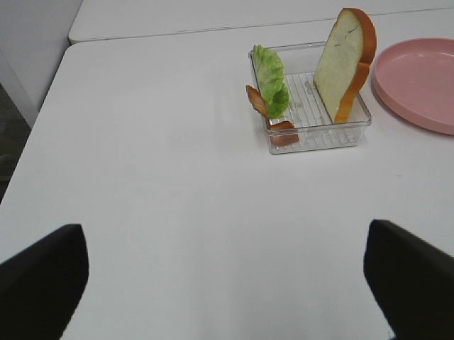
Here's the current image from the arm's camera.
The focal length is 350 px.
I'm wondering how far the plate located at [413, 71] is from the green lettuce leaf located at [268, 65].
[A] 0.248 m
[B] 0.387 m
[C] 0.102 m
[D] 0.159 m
A
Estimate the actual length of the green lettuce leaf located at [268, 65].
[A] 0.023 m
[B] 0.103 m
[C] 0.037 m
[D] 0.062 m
B
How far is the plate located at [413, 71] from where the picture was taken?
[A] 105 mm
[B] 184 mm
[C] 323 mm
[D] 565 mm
D
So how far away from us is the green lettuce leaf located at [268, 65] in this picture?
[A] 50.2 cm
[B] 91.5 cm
A
